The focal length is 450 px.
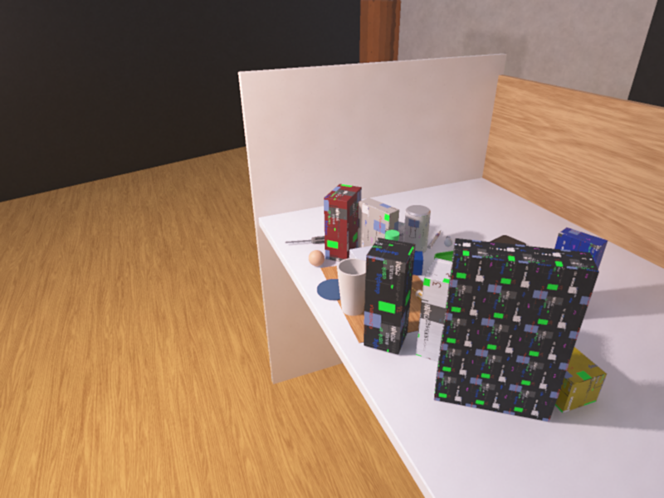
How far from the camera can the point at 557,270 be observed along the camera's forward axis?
61.0 centimetres

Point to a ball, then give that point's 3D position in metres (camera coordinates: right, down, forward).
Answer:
[316,257], at (-0.039, 0.022, 1.148)

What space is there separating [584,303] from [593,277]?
1.67 inches

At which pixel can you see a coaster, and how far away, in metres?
(329, 290), 1.070 metres

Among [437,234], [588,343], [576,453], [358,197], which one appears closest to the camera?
[576,453]

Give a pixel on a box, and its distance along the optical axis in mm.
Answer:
(341, 222), 1130 mm

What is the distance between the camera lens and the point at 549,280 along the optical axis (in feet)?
2.035

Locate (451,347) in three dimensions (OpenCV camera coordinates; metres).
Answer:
(0.190, 0.157, 0.719)

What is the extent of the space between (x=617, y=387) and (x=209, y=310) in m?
1.803

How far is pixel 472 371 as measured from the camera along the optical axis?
73.1cm

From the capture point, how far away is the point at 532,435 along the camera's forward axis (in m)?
0.720

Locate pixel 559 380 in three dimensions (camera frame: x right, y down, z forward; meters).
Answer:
(0.351, 0.204, 0.696)

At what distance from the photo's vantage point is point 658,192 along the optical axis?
3.668 ft

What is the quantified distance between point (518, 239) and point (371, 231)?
0.465 metres

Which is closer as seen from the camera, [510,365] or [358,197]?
[510,365]

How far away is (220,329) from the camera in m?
2.088

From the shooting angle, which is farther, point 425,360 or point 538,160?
point 538,160

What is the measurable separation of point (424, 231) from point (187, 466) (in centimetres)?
109.2

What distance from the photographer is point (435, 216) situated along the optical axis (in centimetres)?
142.8

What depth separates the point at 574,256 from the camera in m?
0.628
